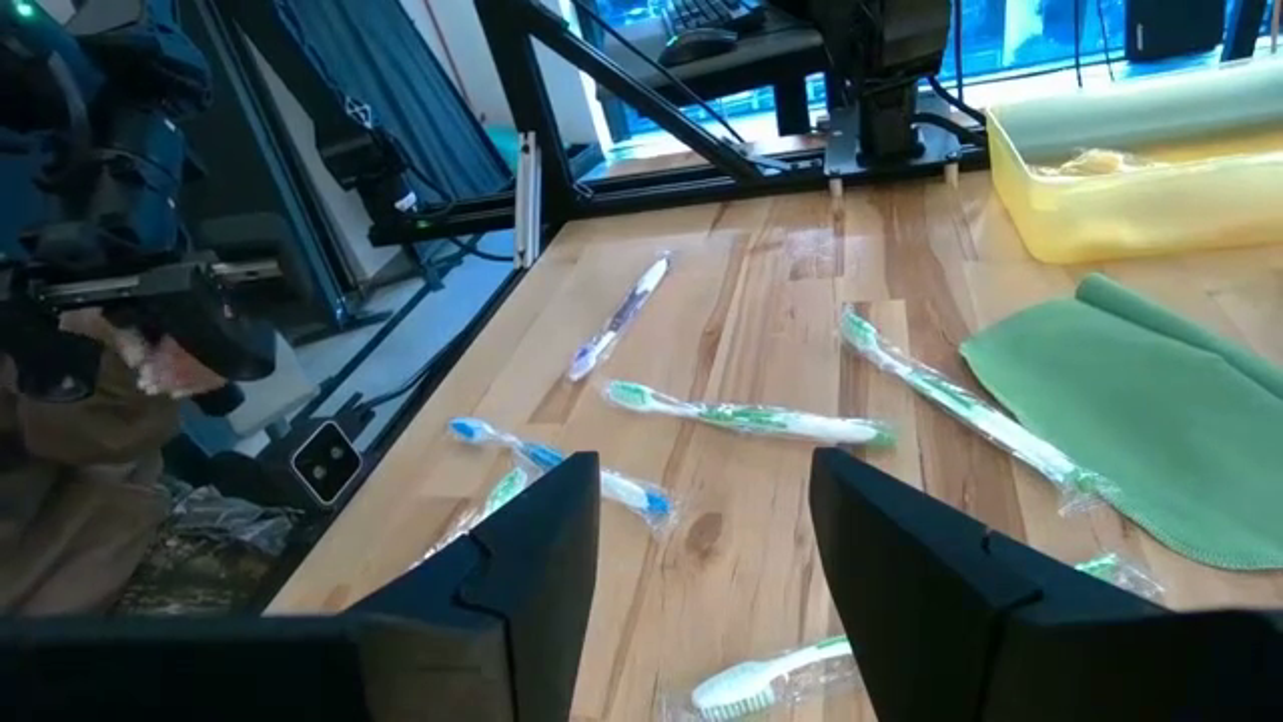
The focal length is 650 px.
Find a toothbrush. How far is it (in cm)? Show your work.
Pixel: (754, 420)
Opposite edges: (605, 394), (892, 440)
Apparent size = √((892 - 605)² + (440 - 394)²) = 291 px
True size ≈ 19.0 cm
Depth = focal length · true size / apparent size = 650 · 19.0 / 291 = 42.4 cm
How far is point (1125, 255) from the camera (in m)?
0.444
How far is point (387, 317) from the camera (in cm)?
255.2
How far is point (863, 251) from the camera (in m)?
0.536
